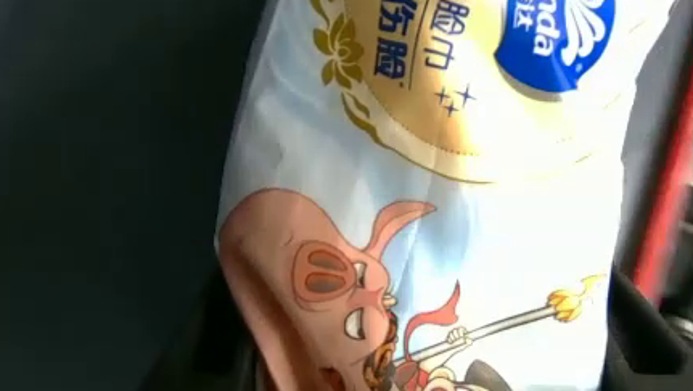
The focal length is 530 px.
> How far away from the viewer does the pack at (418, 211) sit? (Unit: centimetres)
9.0 centimetres
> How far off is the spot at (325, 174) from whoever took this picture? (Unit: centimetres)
9.5 centimetres
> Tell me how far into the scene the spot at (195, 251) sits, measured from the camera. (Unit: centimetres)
24.9 centimetres
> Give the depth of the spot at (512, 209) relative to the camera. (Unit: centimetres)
8.7 centimetres
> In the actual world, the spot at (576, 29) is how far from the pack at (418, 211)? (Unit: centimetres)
3.9 centimetres
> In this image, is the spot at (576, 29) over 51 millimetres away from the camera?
yes
